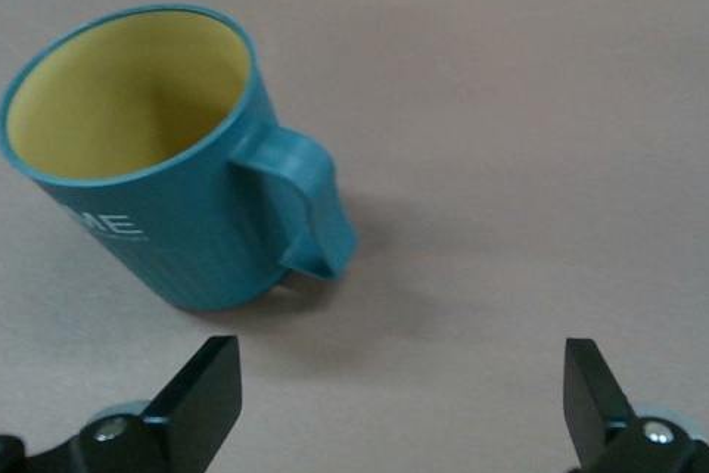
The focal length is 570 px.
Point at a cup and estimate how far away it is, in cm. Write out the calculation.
Position in the image: (140, 120)
Opposite edges: (80, 28), (261, 292)
Size in the image = sqrt((261 - 80)^2 + (292 - 28)^2) = 320 px
Physical size: about 12.0 cm
Depth = focal length * physical size / size in the image = 570 * 12.0 / 320 = 21.4 cm
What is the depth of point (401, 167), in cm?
28.0
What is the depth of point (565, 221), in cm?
25.8
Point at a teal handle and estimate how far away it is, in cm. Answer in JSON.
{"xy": [274, 151], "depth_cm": 18.3}
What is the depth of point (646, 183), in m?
0.269
